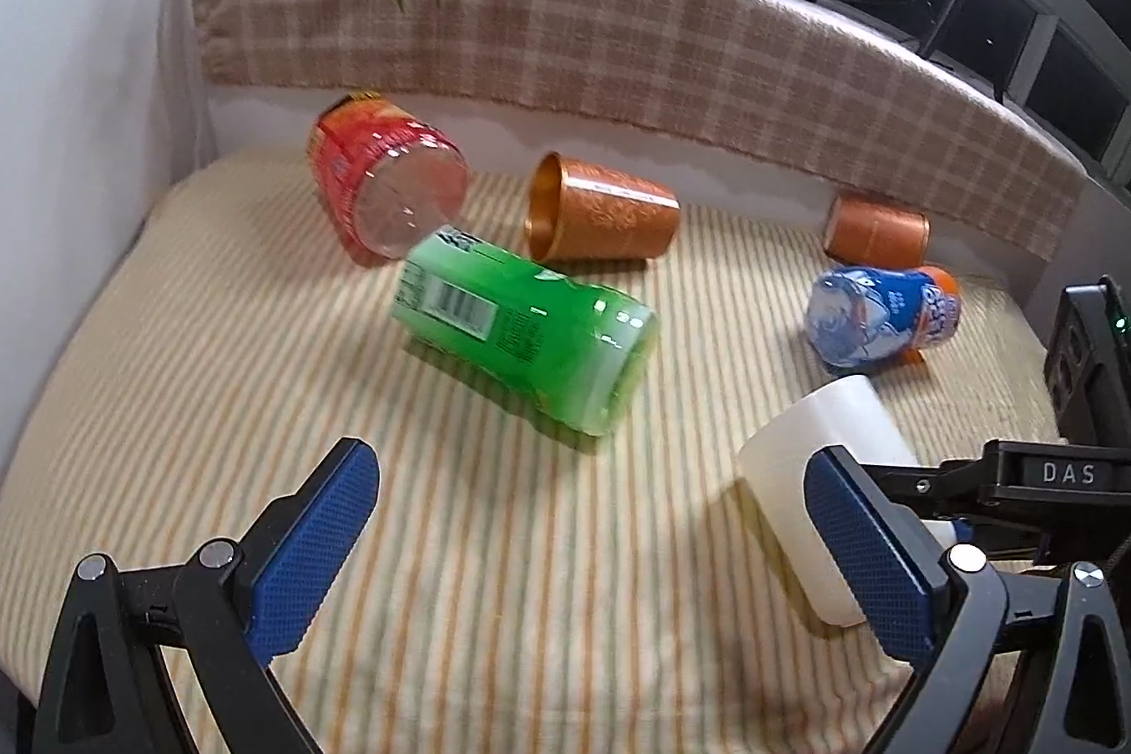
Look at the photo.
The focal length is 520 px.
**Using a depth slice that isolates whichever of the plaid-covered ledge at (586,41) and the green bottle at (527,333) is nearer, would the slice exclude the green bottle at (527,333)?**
no

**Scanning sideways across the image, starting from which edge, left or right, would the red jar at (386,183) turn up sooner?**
left

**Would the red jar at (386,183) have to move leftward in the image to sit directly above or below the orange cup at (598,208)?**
no

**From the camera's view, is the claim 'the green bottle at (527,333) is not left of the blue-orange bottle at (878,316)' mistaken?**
yes

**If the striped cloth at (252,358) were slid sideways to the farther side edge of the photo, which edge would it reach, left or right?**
right

